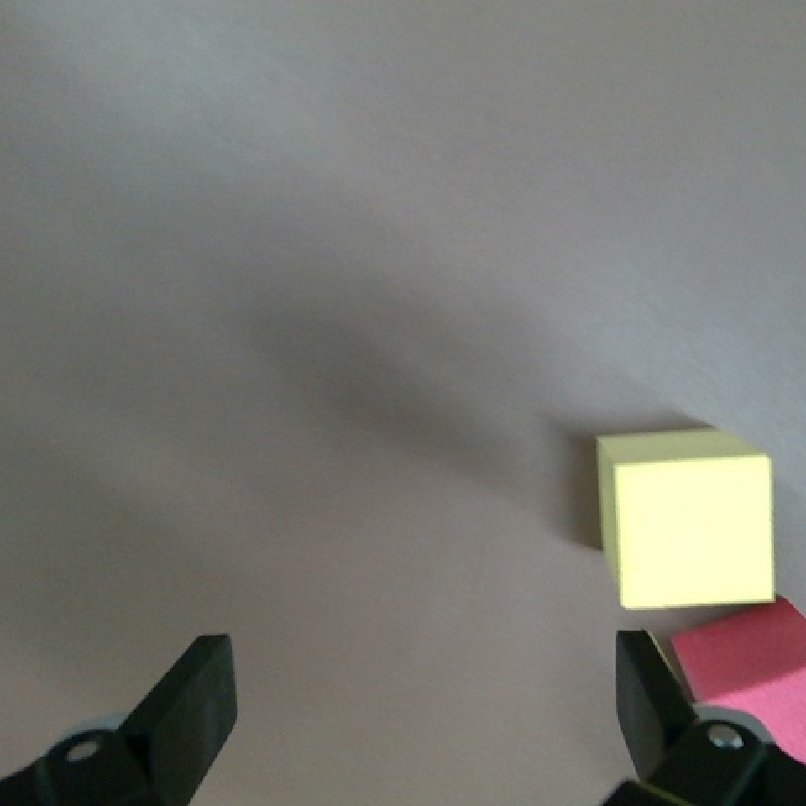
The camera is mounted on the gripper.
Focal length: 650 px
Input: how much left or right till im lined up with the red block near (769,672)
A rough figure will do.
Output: 0.14 metres to the right
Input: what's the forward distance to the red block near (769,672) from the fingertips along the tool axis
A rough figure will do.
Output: approx. 0.10 metres
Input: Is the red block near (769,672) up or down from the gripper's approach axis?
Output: down
